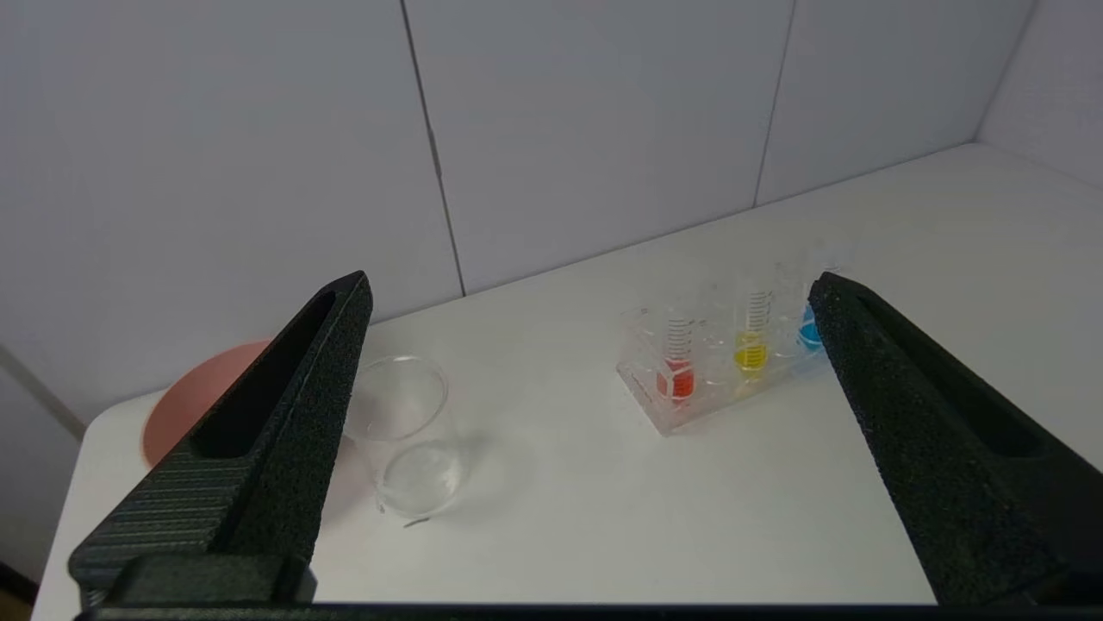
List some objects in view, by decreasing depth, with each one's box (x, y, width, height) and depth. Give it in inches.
test tube: [797, 238, 59, 113], 25.5 in
clear glass beaker: [345, 355, 119, 163], 18.4 in
pink plate: [142, 340, 128, 127], 18.3 in
clear test tube rack: [617, 306, 211, 130], 18.2 in
test tube: [734, 281, 38, 95], 17.9 in
test tube: [657, 313, 38, 90], 17.3 in

